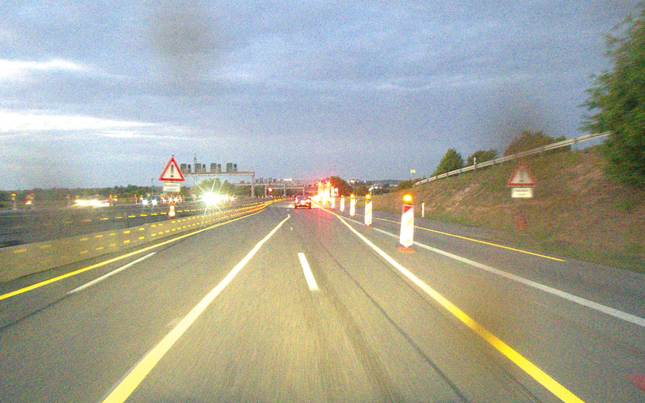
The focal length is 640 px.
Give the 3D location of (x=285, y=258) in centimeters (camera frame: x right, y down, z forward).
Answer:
(-88, 128, 1516)

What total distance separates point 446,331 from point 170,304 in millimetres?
3827

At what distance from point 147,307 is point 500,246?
44.0 feet

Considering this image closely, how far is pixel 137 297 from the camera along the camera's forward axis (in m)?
9.41

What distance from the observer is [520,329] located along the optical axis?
7351 mm

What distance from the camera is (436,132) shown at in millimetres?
17833

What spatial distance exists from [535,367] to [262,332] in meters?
2.86

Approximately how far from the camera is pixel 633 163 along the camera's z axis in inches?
870

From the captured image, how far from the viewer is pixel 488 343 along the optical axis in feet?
21.8

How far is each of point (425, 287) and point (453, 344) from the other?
406cm

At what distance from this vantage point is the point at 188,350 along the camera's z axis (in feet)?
20.6

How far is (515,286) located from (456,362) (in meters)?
5.35

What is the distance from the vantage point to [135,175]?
27007mm

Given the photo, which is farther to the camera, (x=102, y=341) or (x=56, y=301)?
(x=56, y=301)

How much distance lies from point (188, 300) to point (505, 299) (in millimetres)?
4623

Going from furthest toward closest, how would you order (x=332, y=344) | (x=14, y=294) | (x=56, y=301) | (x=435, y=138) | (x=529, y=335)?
(x=435, y=138) > (x=14, y=294) > (x=56, y=301) > (x=529, y=335) > (x=332, y=344)

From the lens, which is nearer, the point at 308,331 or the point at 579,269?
the point at 308,331

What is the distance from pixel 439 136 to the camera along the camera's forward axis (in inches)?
704

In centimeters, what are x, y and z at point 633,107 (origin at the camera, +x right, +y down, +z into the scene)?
(1078, -310, 2221)

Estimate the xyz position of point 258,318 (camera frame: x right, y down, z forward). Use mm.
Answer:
(-784, 1358, 7819)

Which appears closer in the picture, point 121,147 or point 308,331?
point 308,331

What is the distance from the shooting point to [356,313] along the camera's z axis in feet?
27.2

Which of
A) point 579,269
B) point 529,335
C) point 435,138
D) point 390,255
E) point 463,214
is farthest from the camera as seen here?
point 463,214
